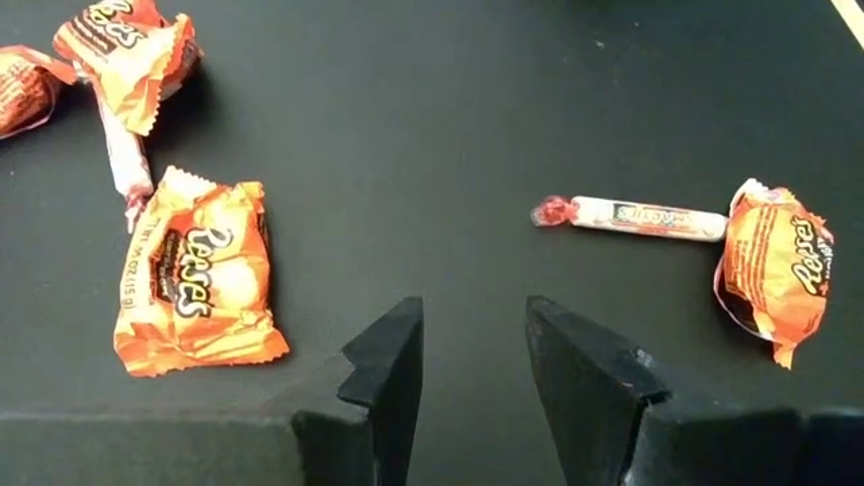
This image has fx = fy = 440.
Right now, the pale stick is 104 millimeters from the gripper tips.
